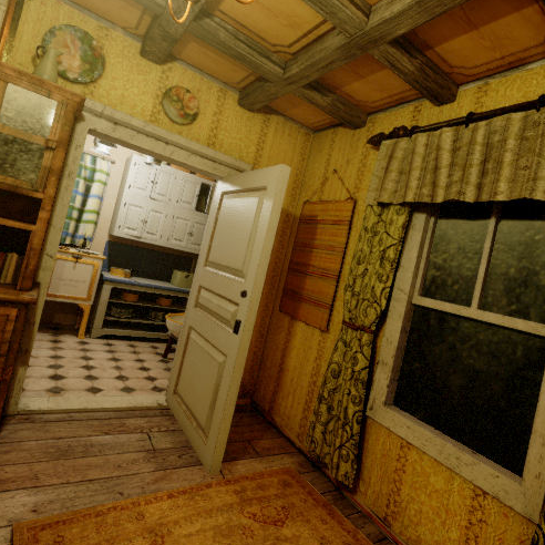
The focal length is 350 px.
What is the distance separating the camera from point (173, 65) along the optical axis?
9.52 ft

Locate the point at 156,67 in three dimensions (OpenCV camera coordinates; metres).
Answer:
(-0.91, -1.65, 2.84)

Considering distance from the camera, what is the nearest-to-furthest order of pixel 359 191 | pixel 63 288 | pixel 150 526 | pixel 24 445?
1. pixel 150 526
2. pixel 24 445
3. pixel 359 191
4. pixel 63 288

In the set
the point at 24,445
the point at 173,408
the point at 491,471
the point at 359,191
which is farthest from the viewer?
the point at 173,408

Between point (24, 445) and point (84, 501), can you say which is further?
point (24, 445)

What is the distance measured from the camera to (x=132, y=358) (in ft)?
14.3

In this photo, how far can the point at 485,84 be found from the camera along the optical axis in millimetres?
2107

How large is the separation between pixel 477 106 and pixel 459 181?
0.61 m

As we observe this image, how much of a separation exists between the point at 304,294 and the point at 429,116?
1764mm

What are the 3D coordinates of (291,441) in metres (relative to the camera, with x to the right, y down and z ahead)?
(0.18, 1.44, 3.08)

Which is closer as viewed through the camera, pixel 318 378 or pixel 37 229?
pixel 37 229

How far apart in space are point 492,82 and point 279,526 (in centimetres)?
294

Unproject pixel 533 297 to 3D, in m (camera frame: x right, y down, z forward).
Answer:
(1.38, 0.13, 1.78)

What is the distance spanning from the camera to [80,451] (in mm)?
2433

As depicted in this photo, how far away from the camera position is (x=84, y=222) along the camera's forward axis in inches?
196

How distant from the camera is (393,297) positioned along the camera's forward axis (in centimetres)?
240

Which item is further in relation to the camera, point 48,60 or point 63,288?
point 63,288

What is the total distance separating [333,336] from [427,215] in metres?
1.19

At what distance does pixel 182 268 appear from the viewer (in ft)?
19.2

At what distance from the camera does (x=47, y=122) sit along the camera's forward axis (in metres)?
2.19

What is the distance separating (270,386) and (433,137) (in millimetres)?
2581

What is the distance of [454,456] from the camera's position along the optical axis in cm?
189

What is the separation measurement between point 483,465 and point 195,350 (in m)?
2.11
